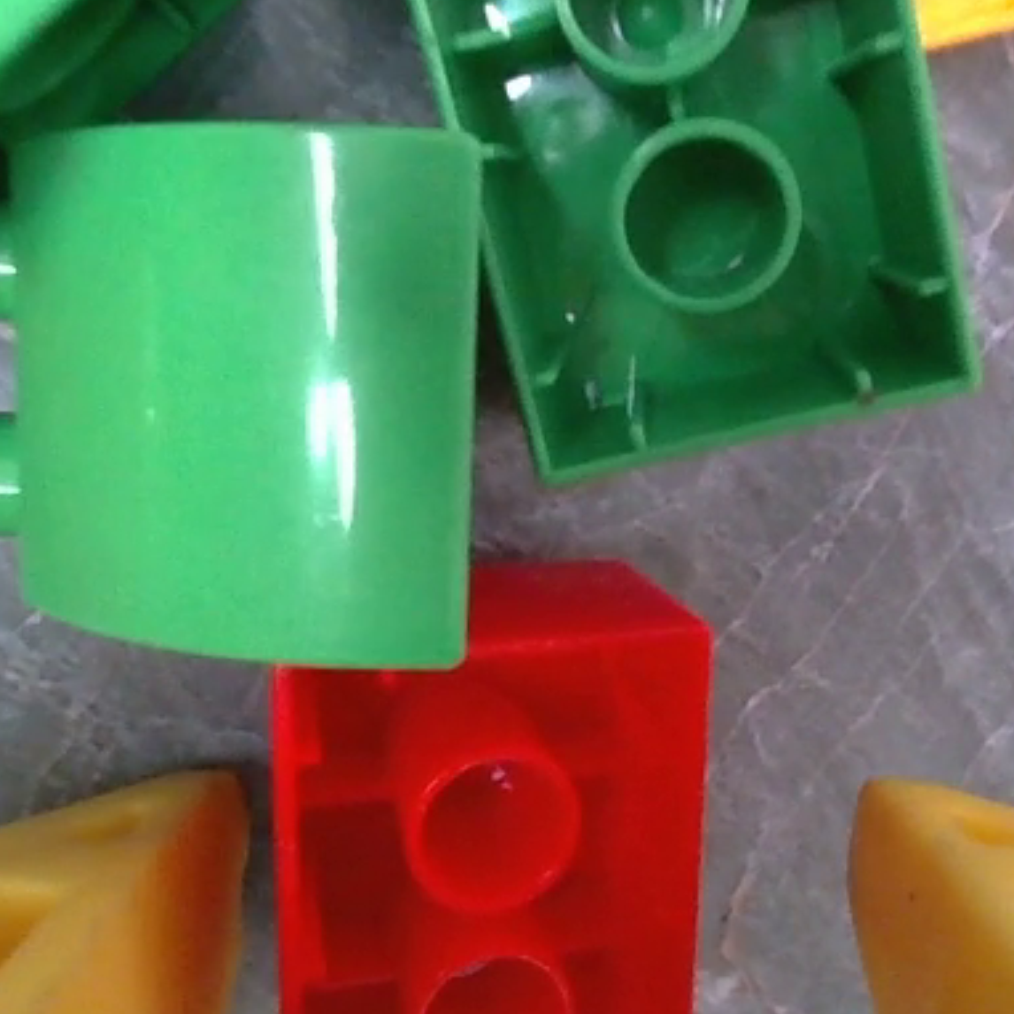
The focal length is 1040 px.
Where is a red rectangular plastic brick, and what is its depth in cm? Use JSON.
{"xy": [489, 824], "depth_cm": 7.3}
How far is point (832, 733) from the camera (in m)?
0.109
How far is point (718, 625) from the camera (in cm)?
10.4
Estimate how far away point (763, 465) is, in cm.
10.2
